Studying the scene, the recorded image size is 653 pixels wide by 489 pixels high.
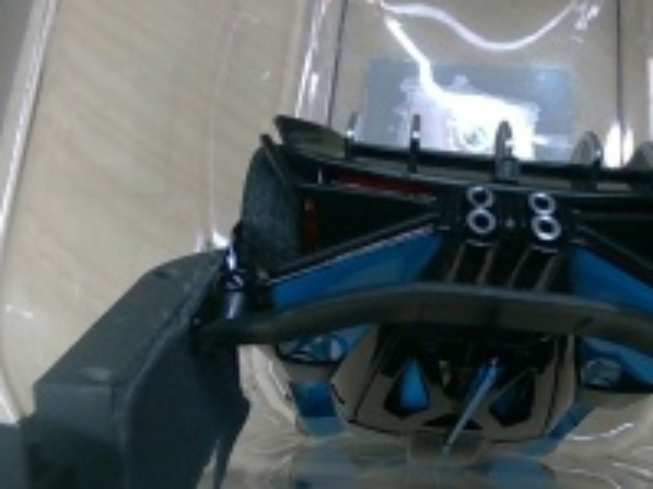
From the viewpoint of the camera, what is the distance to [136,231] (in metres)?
0.245

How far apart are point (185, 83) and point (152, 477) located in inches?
8.06

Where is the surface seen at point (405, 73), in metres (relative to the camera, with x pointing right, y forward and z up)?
(0.028, 0.250, 0.060)

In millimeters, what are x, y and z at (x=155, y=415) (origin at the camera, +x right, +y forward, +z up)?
(-17, 73, -17)

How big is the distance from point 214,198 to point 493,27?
116 mm

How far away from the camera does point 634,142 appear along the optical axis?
0.234m

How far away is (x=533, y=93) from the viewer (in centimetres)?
24.3

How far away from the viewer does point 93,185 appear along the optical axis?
0.252 m

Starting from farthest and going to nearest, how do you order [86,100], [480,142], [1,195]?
[86,100] → [480,142] → [1,195]

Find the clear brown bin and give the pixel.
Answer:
[14,182]

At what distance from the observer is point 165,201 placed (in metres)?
0.247

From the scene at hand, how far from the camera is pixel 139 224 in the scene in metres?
0.246

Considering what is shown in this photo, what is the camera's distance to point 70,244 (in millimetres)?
247

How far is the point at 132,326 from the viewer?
78 millimetres

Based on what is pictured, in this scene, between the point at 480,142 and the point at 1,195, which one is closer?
the point at 1,195

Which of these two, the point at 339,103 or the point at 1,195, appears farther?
the point at 339,103

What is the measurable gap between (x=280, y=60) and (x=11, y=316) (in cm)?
12.4
